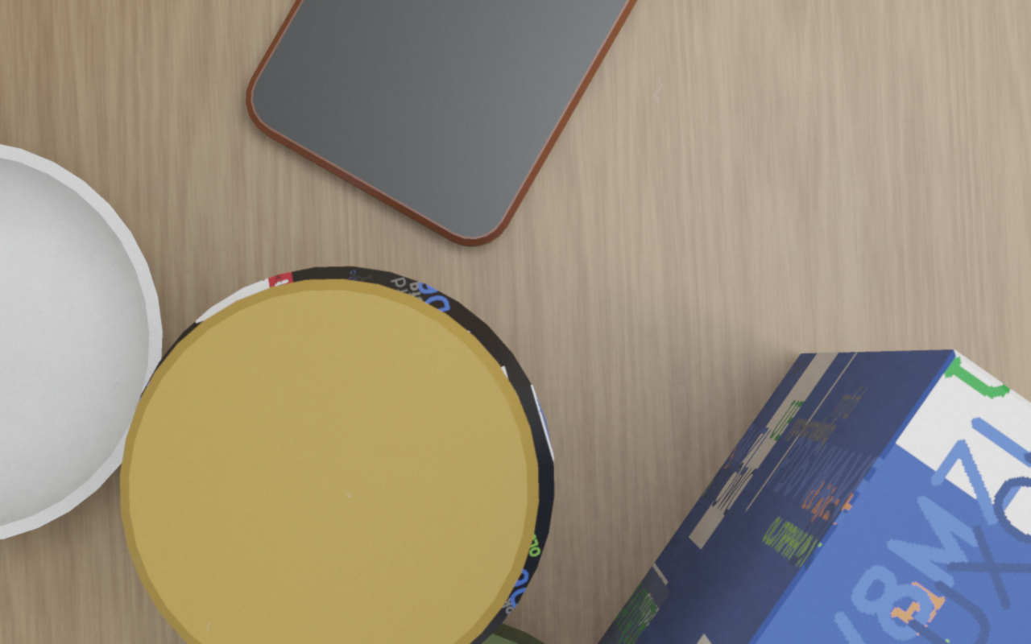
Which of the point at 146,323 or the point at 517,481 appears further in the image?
the point at 146,323

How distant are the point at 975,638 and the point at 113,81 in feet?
0.869

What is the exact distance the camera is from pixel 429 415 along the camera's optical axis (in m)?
0.334

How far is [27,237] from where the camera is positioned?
465 millimetres

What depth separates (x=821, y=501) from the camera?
32.6 cm

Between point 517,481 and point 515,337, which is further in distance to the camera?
point 515,337

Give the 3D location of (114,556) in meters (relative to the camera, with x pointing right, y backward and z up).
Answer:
(-0.099, -0.469, -0.058)

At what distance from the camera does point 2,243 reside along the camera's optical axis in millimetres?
466

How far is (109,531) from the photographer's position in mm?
469

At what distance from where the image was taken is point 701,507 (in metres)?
0.454

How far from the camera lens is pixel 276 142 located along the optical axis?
471mm

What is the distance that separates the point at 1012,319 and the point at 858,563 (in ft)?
0.602

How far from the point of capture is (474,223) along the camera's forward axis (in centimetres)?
46.2

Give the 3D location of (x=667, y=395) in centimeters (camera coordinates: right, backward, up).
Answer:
(3.8, -47.0, -1.8)

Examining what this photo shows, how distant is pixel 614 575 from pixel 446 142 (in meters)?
0.114

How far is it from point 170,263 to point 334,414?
15.0 centimetres

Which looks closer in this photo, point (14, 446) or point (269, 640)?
point (269, 640)

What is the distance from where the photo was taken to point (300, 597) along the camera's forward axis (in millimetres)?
333

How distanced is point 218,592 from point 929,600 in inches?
4.80

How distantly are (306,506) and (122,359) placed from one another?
0.141m

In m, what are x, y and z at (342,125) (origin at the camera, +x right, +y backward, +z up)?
(-0.042, -0.463, 0.048)
